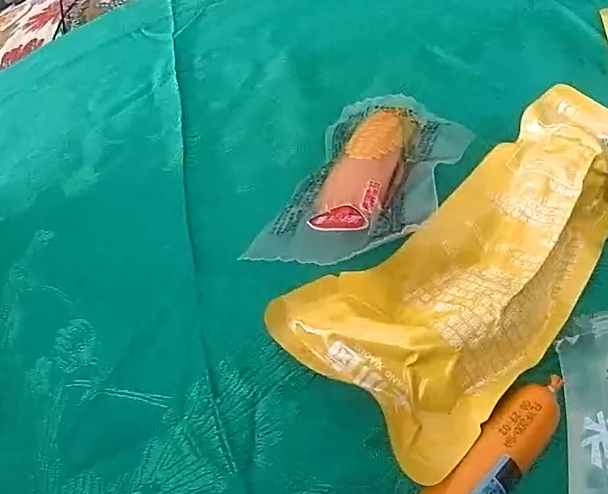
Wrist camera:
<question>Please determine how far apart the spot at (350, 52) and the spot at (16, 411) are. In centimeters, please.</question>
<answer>21.5 centimeters or so.</answer>
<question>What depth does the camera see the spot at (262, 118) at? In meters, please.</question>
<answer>It's 0.216 meters away.</answer>
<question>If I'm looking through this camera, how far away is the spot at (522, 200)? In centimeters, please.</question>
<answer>Roughly 14.2 centimeters.</answer>
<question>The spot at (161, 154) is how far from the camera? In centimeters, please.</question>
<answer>Roughly 21.4 centimeters.</answer>
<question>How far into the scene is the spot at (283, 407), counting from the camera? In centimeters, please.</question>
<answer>Close to 13.2 centimeters.</answer>
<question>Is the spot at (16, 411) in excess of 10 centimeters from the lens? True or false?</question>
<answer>True.</answer>
